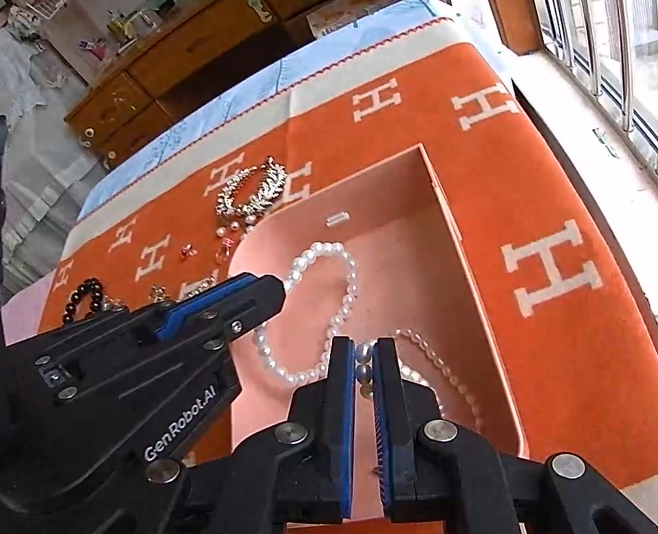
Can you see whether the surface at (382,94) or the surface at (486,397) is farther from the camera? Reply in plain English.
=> I think the surface at (382,94).
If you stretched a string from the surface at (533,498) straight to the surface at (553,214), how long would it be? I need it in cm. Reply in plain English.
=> Just about 18.7 cm.
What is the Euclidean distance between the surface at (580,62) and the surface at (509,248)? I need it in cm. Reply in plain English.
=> Looks like 77.8 cm.
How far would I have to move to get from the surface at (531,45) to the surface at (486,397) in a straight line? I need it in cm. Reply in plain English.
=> Roughly 93.8 cm.
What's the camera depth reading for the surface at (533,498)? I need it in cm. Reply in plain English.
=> Roughly 6.1 cm from the viewpoint.
